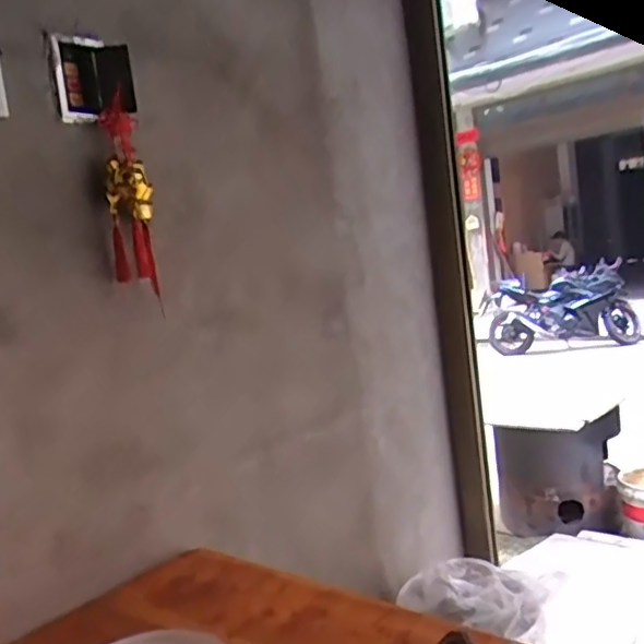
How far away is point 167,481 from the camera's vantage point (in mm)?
997

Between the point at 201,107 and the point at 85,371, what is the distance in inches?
23.32

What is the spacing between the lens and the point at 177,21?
110.9cm

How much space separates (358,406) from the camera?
136.2 cm

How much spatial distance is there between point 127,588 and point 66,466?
0.216 meters

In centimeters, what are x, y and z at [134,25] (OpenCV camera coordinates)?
(-31.4, -49.7, 106.3)

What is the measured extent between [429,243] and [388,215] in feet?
0.623

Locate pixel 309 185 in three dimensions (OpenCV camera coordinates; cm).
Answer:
(-2.6, -28.6, 132.2)

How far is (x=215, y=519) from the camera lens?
1094 millimetres

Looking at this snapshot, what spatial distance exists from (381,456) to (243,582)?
22.44 inches

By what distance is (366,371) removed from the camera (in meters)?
1.377

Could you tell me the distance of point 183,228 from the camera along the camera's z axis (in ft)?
3.504

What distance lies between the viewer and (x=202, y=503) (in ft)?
3.486

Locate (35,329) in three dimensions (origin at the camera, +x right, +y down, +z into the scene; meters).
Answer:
(-0.380, 0.009, 0.841)

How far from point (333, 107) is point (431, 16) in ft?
1.706

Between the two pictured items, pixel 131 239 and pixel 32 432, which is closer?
pixel 32 432

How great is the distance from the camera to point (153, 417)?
99.2 centimetres

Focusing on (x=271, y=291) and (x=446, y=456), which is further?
(x=446, y=456)

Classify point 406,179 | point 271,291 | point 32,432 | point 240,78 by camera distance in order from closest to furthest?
point 32,432 < point 271,291 < point 240,78 < point 406,179

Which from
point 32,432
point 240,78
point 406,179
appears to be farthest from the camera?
point 406,179

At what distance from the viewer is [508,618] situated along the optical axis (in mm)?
1219

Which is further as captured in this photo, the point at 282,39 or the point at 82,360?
the point at 282,39

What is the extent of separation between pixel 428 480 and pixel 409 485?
0.227 feet
